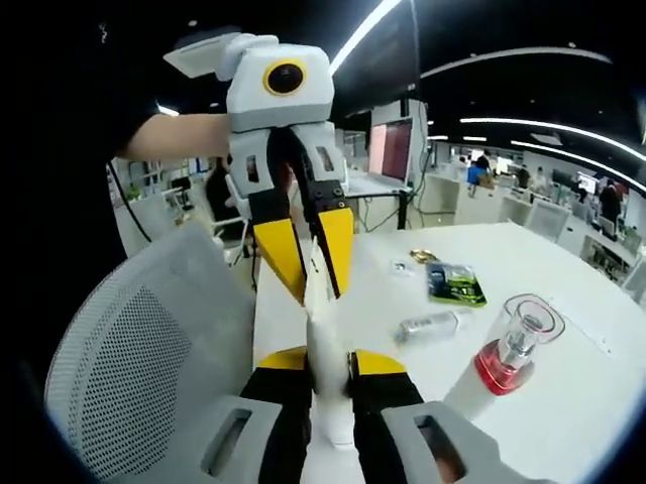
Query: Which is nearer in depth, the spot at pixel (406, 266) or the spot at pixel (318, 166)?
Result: the spot at pixel (318, 166)
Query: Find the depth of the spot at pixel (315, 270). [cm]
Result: 9.9 centimeters
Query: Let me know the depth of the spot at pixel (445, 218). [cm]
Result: 332.6 centimeters
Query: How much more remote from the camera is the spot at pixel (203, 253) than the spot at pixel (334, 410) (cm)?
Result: 20.1 centimeters
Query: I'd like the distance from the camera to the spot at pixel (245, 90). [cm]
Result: 9.7 centimeters
